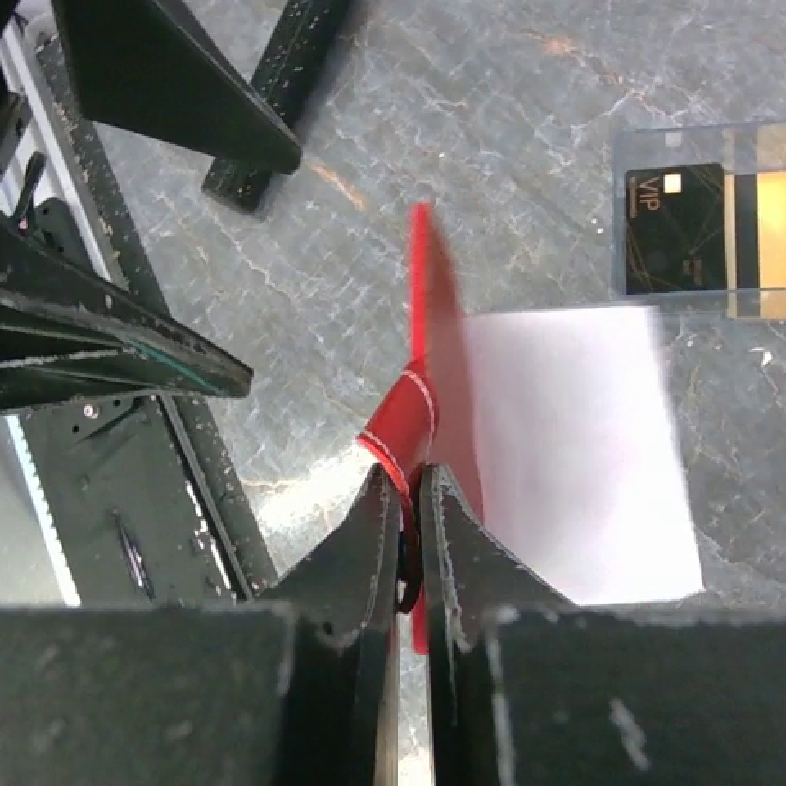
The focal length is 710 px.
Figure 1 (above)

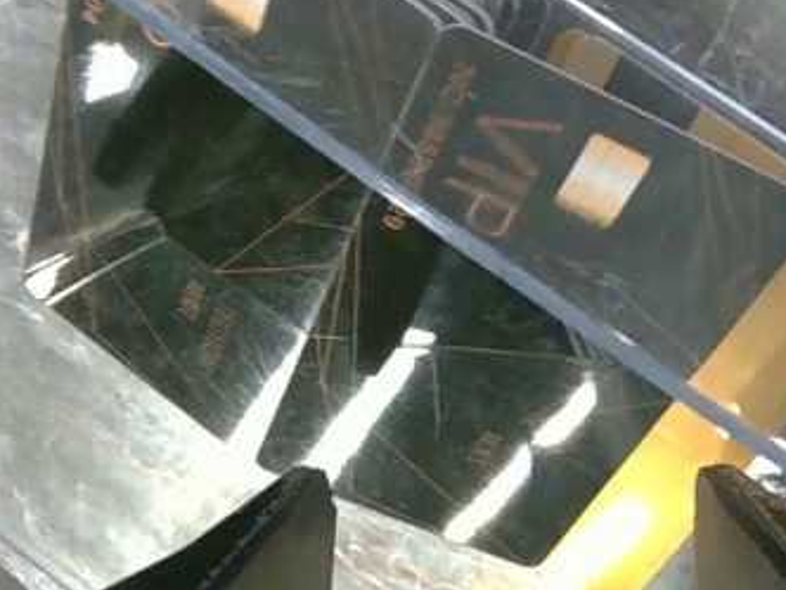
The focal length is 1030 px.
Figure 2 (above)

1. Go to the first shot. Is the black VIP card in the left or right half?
Right
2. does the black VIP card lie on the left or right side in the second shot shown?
Right
